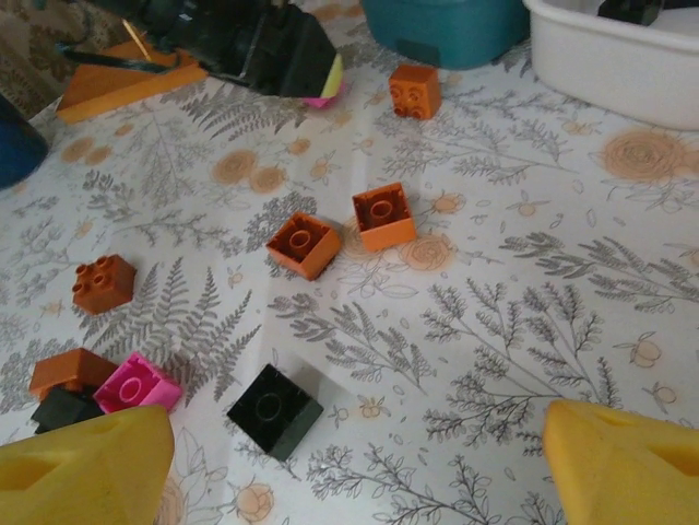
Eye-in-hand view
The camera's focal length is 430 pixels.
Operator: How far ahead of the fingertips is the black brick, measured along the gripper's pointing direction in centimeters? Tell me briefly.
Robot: About 8.4 cm, forward only.
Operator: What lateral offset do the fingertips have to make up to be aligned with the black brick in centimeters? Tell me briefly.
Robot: 3.8 cm left to line up with the black brick.
